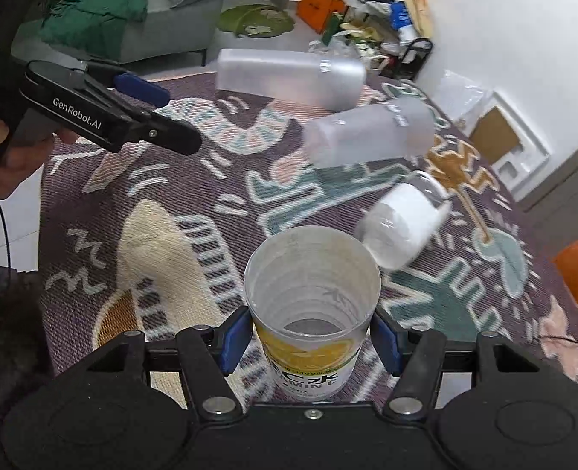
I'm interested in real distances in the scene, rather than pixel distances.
Distance of the point at (x=87, y=177) relative to the point at (x=501, y=313)?
=> Around 50.5 centimeters, point to point.
I'd like the distance from the camera to the point at (x=220, y=199).
=> Estimated at 30.8 centimeters.
Calculate the distance from the point at (x=340, y=375) to the point at (x=529, y=255).
=> It's about 44.2 centimeters.
Tell me the distance between the camera and the point at (x=420, y=242).
=> 27.5 centimeters, roughly.
How much farther into the scene does the point at (x=529, y=255) lie than the point at (x=62, y=155)?
=> I'd say 11.1 centimeters.
Do you think the point at (x=501, y=313) or the point at (x=87, y=177) is closer to the camera?
=> It looks like the point at (x=87, y=177) is nearer.
Work out how far the point at (x=340, y=375) is from the camera's viewpoint.
=> Around 13.6 centimeters.
